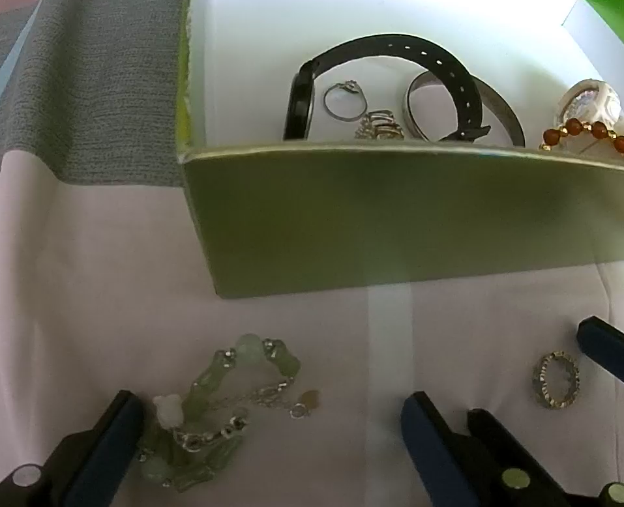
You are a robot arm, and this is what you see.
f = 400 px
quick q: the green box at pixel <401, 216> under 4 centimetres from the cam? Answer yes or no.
No.

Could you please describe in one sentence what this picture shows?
The picture shows an open green box holding several pieces of jewelry, with a green beaded bracelet and a small ring lying on a pale cloth in front of it and dark gripper parts along the edges.

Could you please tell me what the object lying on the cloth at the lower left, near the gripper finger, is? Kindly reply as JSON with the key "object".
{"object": "beaded bracelet"}

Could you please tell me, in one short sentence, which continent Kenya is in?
Kenya is in Africa.

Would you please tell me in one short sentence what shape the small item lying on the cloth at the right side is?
It is a round ring with an open center.

